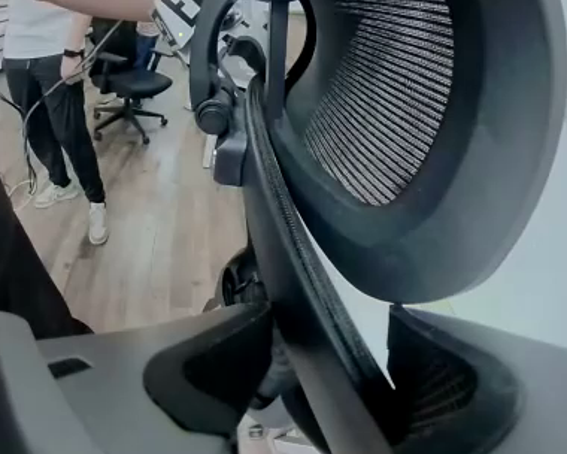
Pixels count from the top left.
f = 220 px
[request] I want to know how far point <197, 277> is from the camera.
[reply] The camera is 110.2 centimetres from point <197, 277>.
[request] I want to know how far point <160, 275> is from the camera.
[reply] The camera is 105.3 centimetres from point <160, 275>.
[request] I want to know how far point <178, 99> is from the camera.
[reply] The camera is 216.1 centimetres from point <178, 99>.
